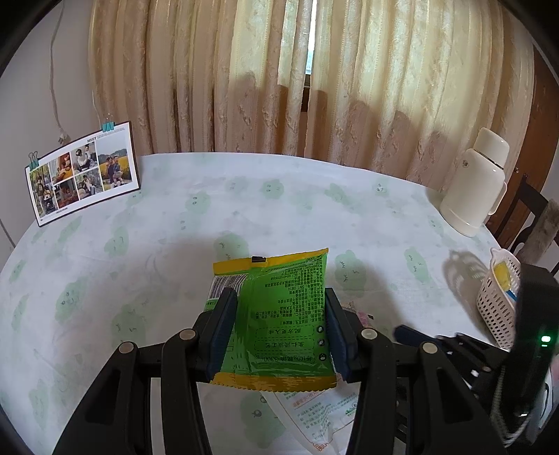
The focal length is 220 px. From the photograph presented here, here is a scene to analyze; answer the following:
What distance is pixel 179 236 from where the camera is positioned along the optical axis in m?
0.280

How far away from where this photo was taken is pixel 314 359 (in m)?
0.094

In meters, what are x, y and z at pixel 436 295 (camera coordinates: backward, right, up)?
(-0.239, 0.226, -0.083)

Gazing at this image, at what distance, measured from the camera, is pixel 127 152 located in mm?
318

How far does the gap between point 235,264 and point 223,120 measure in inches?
29.98

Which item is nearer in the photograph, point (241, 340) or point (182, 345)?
point (182, 345)

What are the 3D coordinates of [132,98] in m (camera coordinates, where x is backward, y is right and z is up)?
(-0.636, -0.649, 0.617)

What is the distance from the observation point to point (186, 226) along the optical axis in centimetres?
29.7

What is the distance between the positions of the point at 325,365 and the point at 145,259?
0.254 m

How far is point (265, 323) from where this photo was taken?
0.365 feet

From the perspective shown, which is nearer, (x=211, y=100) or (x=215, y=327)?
(x=215, y=327)

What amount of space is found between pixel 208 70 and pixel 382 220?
30.26 inches

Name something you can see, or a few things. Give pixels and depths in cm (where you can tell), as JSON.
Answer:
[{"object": "photo calendar", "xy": [82, 174]}, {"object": "white basket", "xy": [499, 296]}, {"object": "green-patterned cloth", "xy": [209, 228], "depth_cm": 29.8}, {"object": "dark chair", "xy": [530, 204]}, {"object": "white thermos", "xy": [474, 189]}]

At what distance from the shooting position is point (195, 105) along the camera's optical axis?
2.253 ft

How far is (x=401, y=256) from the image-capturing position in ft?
0.958

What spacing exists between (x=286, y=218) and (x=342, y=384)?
243mm

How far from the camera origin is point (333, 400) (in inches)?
5.29

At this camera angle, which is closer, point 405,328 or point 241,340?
point 241,340
